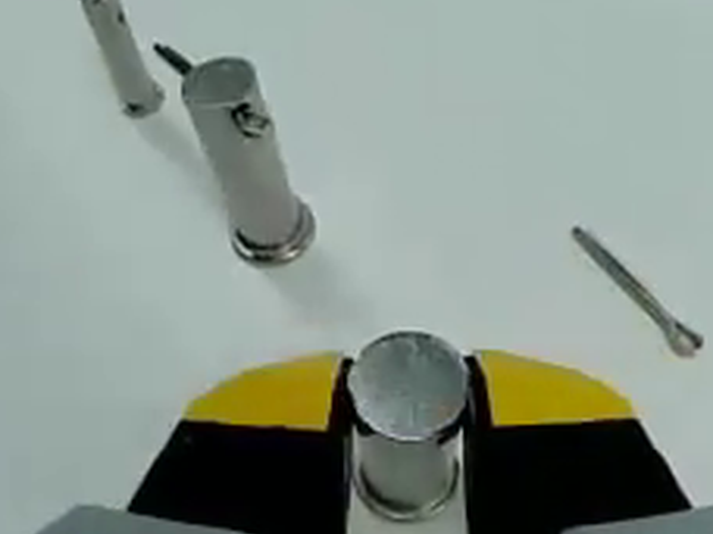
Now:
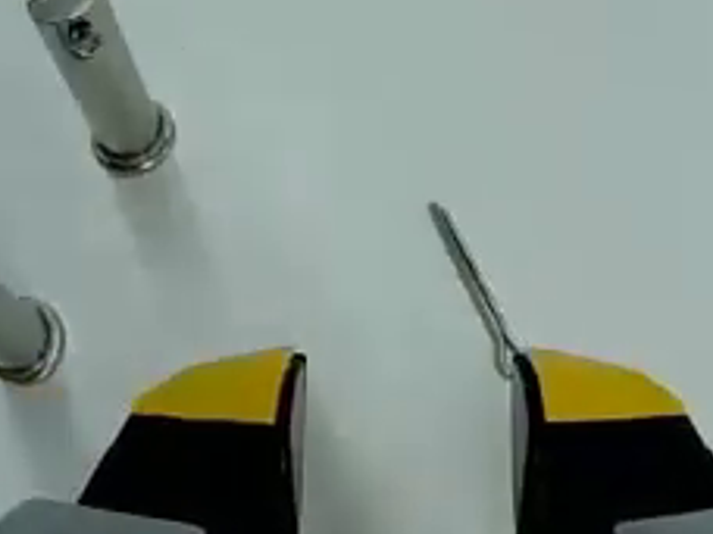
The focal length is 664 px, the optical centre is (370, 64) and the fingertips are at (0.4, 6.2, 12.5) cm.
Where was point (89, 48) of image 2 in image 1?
[258, 127]
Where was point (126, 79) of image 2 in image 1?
[270, 171]
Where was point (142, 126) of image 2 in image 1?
[284, 217]
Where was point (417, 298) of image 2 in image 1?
[573, 315]
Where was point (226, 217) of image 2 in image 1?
[386, 288]
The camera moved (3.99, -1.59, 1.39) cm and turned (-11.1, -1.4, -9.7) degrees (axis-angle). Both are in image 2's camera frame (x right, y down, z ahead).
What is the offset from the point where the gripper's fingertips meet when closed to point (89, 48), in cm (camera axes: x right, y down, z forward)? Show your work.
Same point in image 1: (258, 127)
Lens distortion: too large to triangulate
Depth: about 14.5 cm
Right of the camera: about -6.6 cm
Down from the camera: about -0.4 cm
Offset = (right, down, depth) - fingertips = (-6.6, -0.4, 14.5) - (0.4, 6.2, 12.5) = (-7.0, -6.6, 2.0) cm
Between the fingers? no
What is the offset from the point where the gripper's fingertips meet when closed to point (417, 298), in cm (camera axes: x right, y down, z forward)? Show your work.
Same point in image 1: (573, 315)
Lens distortion: too large to triangulate
Depth: about 16.5 cm
Right of the camera: about 1.2 cm
Down from the camera: about 6.1 cm
Offset = (right, down, depth) - fingertips = (1.2, 6.1, 16.5) - (0.4, 6.2, 12.5) = (0.8, -0.1, 4.0) cm
Between the fingers? no
